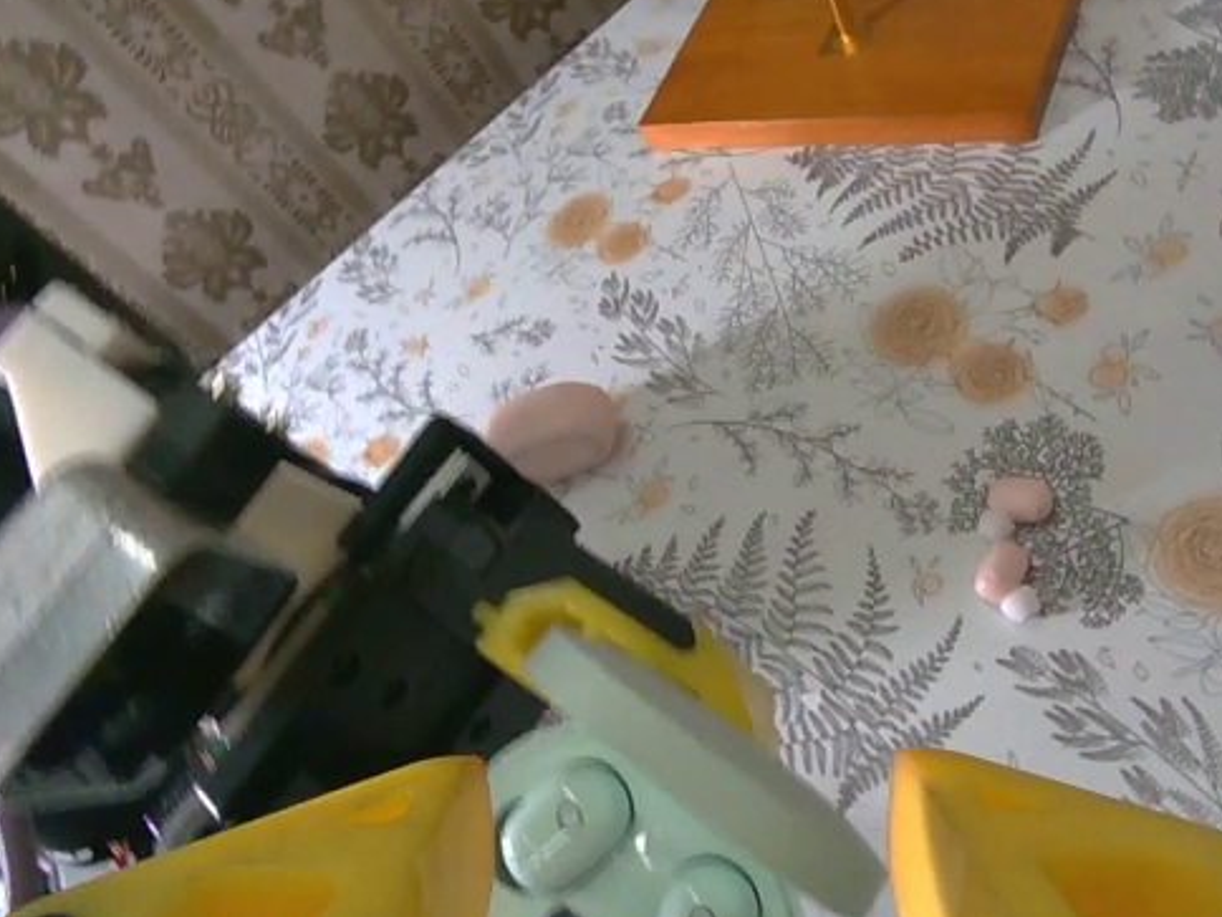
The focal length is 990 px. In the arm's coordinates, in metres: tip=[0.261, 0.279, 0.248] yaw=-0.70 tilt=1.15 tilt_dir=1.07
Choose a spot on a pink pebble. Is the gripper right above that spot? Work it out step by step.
Pink pebble: at (1006, 567)
Where the gripper would land: (809, 888)
Error right in the image ~ 0.023 m
Error up in the image ~ 0.134 m
Image right, in the arm's axes = (cos(yaw), sin(yaw)) = (cos(-0.70), sin(-0.70)) = (0.765, -0.644)
Image up, in the arm's axes = (-sin(yaw), cos(yaw)) = (0.644, 0.765)
Move = error right * image right + error up * image up = 0.023 * (0.765, -0.644) + 0.134 * (0.644, 0.765) = (0.104, 0.088) m
Target = tip + move = (0.261, 0.279) + (0.104, 0.088) = (0.365, 0.367) m
Length of the move = sqrt(0.104**2 + 0.088**2) = 0.136 m
Lined up (within 0.02 m)? 0.136 >= 0.02, so no
